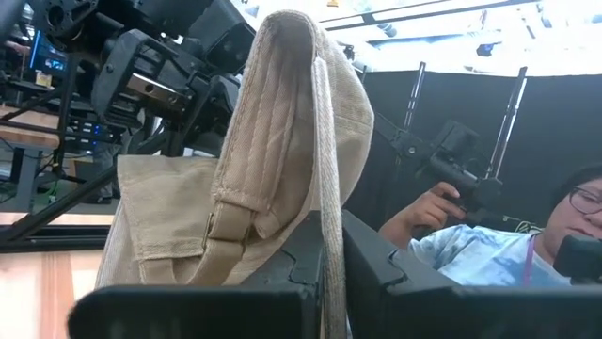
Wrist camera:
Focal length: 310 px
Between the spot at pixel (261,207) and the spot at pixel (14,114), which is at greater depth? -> The spot at pixel (14,114).
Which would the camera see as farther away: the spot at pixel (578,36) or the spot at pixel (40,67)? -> The spot at pixel (40,67).
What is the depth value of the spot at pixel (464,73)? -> 1.7 m.
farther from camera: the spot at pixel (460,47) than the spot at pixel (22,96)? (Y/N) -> Y.
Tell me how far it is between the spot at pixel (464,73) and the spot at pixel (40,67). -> 3.5 m.
